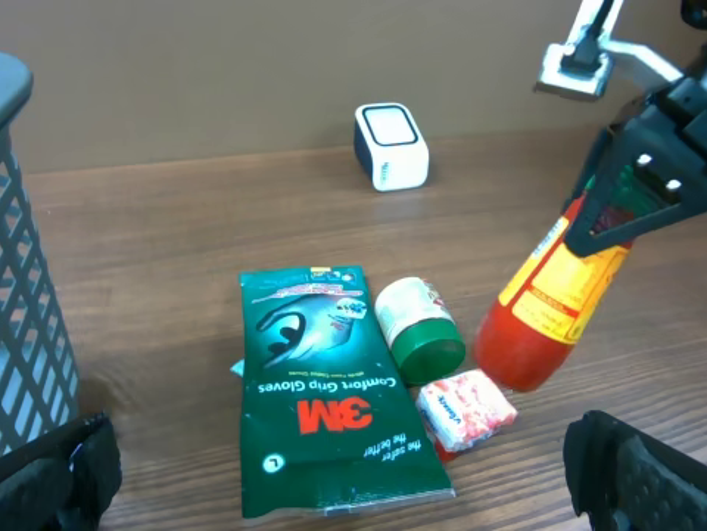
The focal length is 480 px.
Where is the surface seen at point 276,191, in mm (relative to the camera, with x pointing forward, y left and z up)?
(696, 113, 108)

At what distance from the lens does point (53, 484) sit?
0.248 ft

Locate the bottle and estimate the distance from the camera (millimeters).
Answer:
(553, 301), 307 millimeters

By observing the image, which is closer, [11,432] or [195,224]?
[11,432]

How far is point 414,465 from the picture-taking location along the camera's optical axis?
33.3 cm

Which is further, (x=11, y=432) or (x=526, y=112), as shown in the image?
(x=526, y=112)

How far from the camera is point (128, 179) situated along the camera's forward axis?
2.284 ft

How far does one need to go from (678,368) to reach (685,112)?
342 mm

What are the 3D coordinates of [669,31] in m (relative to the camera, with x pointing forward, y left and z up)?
(0.858, -0.569, 0.421)

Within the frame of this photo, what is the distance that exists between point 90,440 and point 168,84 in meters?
0.690

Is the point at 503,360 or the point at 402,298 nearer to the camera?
the point at 503,360

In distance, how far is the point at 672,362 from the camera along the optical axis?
49.5cm

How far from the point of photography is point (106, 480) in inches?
3.62

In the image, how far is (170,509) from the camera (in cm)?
35.5

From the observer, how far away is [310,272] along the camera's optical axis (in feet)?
1.742

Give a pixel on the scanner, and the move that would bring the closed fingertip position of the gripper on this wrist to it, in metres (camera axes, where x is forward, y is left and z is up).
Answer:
[392, 146], offset (0.594, -0.058, 0.205)

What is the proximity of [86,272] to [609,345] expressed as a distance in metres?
0.585

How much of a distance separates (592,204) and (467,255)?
1.068ft

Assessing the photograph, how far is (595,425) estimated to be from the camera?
9.0 cm
